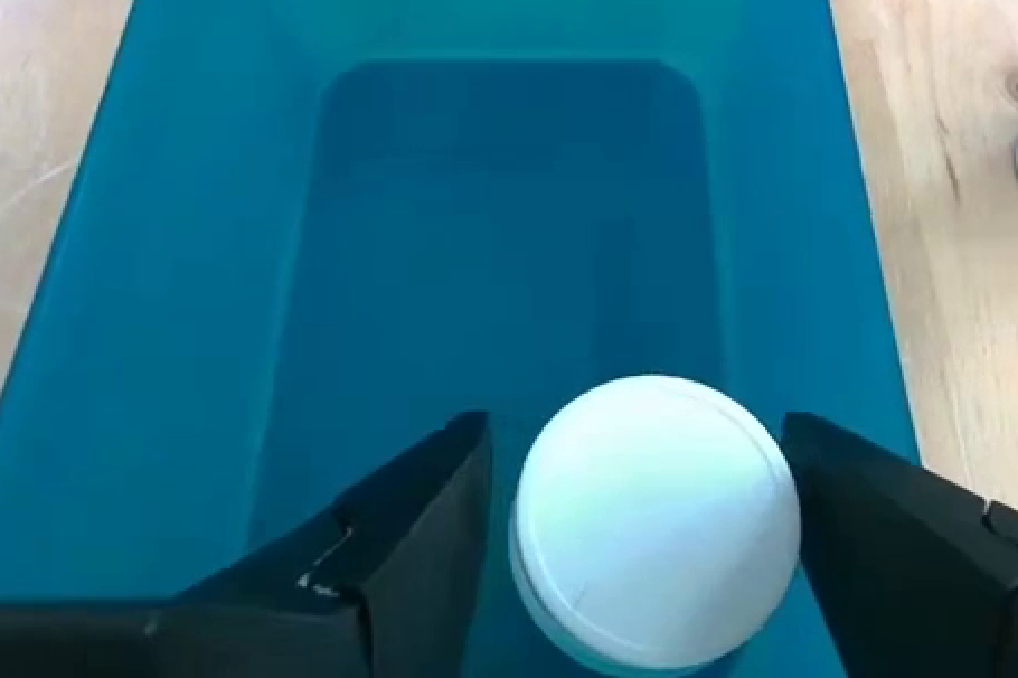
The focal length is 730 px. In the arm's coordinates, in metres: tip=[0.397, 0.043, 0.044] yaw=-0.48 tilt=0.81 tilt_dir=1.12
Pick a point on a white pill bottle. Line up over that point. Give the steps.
White pill bottle: at (654, 522)
Spot straight below the gripper: (652, 451)
Offset right in the picture: about -0.002 m
Offset up in the picture: about -0.013 m
Picture right, in the arm's axes = (cos(yaw), sin(yaw)) = (cos(-0.48), sin(-0.48)) = (0.887, -0.462)
Picture up, in the arm's axes = (-sin(yaw), cos(yaw)) = (0.462, 0.887)
Move = offset right * picture right + offset up * picture up = -0.002 * (0.887, -0.462) + (-0.013) * (0.462, 0.887) = (-0.008, -0.011) m
Goal = tip + move = (0.397, 0.043) + (-0.008, -0.011) = (0.389, 0.032) m
Distance to move = sqrt((-0.008)^2 + (-0.011)^2) = 0.014 m
Lined up before moving (within 0.02 m)? 0.014 < 0.02, so yes
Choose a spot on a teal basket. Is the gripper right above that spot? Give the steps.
Teal basket: at (511, 195)
Spot straight below the gripper: (652, 451)
Offset right in the picture: about -0.032 m
Offset up in the picture: about 0.083 m
Picture right, in the arm's axes = (cos(yaw), sin(yaw)) = (cos(-0.48), sin(-0.48)) = (0.887, -0.462)
Picture up, in the arm's axes = (-sin(yaw), cos(yaw)) = (0.462, 0.887)
Move = offset right * picture right + offset up * picture up = -0.032 * (0.887, -0.462) + 0.083 * (0.462, 0.887) = (0.010, 0.088) m
Goal = tip + move = (0.397, 0.043) + (0.010, 0.088) = (0.407, 0.131) m
Distance to move = sqrt(0.010^2 + 0.088^2) = 0.089 m
Lined up (within 0.02 m)? 0.089 >= 0.02, so no
